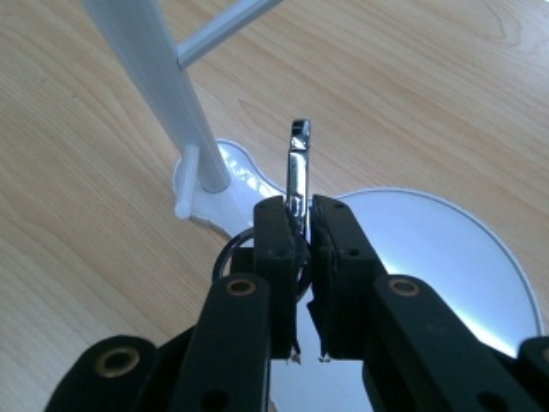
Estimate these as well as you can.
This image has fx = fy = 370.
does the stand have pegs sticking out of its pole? yes, it does
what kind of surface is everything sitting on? it's a light brown surface with a wood grain.
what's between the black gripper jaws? a shiny silver metal piece
Depth to point 453,175, please. (in mm) 258
From where this photo was taken, how far away is the upright pole at 153,78 (mm)? 130
